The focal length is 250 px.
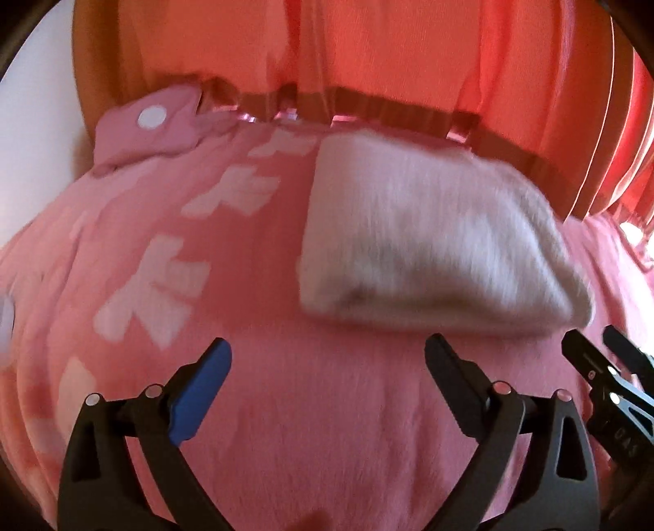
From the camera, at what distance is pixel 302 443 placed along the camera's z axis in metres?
0.088

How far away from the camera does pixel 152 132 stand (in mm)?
285

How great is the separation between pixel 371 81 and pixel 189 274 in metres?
0.413

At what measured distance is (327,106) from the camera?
37.8 cm

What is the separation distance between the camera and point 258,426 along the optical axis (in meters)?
0.091

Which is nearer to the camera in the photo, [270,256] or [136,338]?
[136,338]

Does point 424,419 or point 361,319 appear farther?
point 361,319

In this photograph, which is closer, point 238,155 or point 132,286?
point 132,286

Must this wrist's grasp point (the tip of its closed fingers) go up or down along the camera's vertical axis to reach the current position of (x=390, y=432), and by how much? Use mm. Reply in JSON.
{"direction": "down", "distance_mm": 39}

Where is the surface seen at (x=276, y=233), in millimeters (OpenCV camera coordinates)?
(-35, -25, 177)

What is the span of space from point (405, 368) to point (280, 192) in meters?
0.174

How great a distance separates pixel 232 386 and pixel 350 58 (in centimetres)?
45.4

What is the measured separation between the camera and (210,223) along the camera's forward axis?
180mm

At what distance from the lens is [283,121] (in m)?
0.390

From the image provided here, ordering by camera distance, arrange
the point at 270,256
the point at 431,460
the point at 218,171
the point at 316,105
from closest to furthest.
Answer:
the point at 431,460 → the point at 270,256 → the point at 218,171 → the point at 316,105

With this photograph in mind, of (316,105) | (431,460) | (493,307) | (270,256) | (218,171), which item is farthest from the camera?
(316,105)

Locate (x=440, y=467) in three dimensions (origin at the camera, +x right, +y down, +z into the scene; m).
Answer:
(0.053, 0.092, 0.079)

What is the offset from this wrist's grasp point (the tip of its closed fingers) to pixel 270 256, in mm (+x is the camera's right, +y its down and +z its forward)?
(-35, -42, 30)

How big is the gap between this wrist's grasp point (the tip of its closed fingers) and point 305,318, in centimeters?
1.3

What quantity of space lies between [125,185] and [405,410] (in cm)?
35.3

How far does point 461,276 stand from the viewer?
113 mm

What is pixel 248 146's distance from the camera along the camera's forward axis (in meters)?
0.294

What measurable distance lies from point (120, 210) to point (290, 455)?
262 millimetres

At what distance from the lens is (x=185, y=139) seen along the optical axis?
314mm

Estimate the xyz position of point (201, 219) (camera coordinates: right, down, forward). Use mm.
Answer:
(-100, -40, 183)

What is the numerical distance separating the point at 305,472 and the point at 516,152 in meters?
0.540

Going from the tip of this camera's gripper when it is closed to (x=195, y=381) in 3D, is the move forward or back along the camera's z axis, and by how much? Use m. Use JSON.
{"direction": "back", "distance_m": 0.060}
